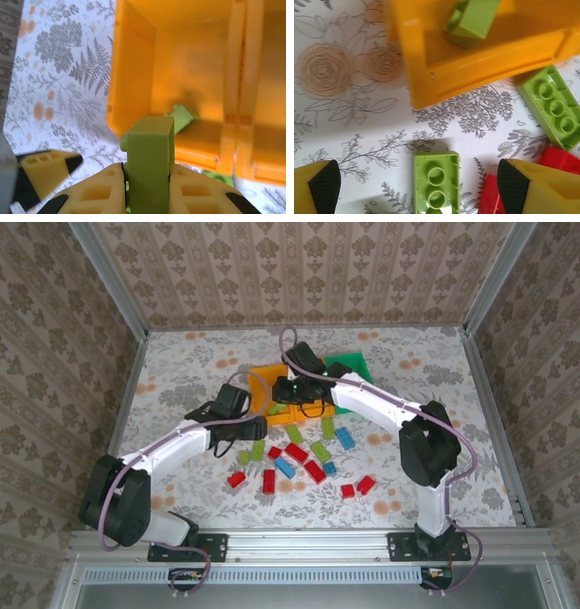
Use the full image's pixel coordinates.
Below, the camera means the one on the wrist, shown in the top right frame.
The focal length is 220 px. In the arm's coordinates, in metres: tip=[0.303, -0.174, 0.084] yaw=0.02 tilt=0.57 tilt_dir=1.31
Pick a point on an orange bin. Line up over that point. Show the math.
Orange bin: at (418, 37)
Where the gripper would land: (401, 144)
Offset right in the image ~ 0.000 m
Offset up in the image ~ 0.058 m
Image right, in the arm's axes = (cos(yaw), sin(yaw)) = (cos(0.02), sin(0.02)) = (1.000, 0.020)
Image up, in the arm's axes = (-sin(yaw), cos(yaw)) = (-0.020, 1.000)
Move = offset right * image right + offset up * image up = 0.000 * (1.000, 0.020) + 0.058 * (-0.020, 1.000) = (-0.001, 0.058) m
New position = tip + move = (0.303, -0.174) + (-0.001, 0.058) = (0.302, -0.116) m
Distance to move = sqrt((-0.001)**2 + 0.058**2) = 0.058 m
Lined up before the move (within 0.02 m)? 0.058 >= 0.02, so no
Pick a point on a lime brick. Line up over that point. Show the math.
Lime brick: at (436, 188)
Where the gripper would land: (401, 144)
Offset right in the image ~ 0.023 m
Offset up in the image ~ -0.029 m
Image right, in the arm's axes = (cos(yaw), sin(yaw)) = (cos(0.02), sin(0.02)) = (1.000, 0.020)
Image up, in the arm's axes = (-sin(yaw), cos(yaw)) = (-0.020, 1.000)
Move = offset right * image right + offset up * image up = 0.023 * (1.000, 0.020) + (-0.029) * (-0.020, 1.000) = (0.024, -0.029) m
New position = tip + move = (0.303, -0.174) + (0.024, -0.029) = (0.327, -0.203) m
Distance to move = sqrt(0.024**2 + (-0.029)**2) = 0.038 m
Lined up before the move (within 0.02 m)? 0.038 >= 0.02, so no
